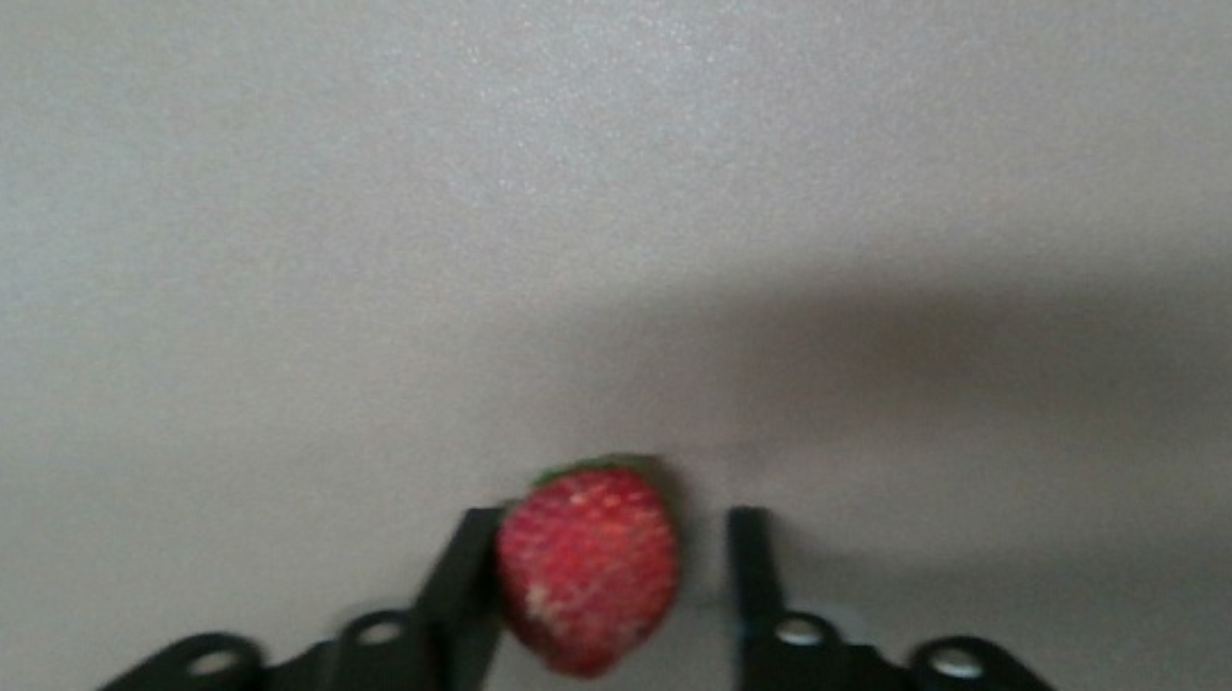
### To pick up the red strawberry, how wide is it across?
The estimated width of the red strawberry is 3.1 centimeters.

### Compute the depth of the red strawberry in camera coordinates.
The camera's distance to the red strawberry comes out to 13.3 centimeters.

